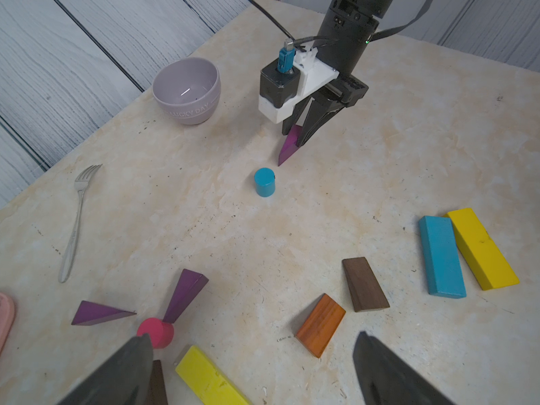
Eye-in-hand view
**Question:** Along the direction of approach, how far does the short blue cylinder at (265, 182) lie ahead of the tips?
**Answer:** Roughly 23 centimeters.

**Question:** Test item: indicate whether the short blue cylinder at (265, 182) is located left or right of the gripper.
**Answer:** Right.

